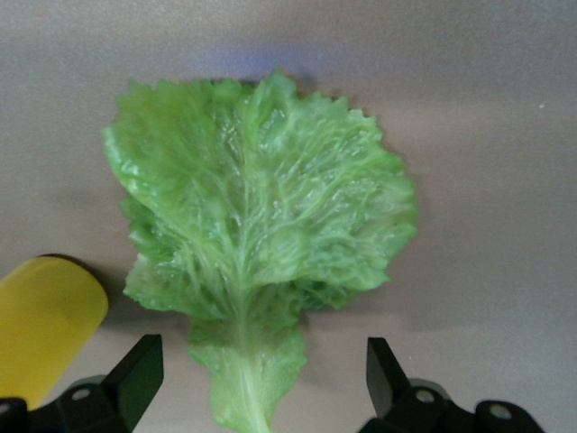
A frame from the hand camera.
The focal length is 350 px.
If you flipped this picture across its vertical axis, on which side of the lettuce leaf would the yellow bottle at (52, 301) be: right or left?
right
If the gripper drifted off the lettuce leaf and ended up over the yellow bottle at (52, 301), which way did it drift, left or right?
left
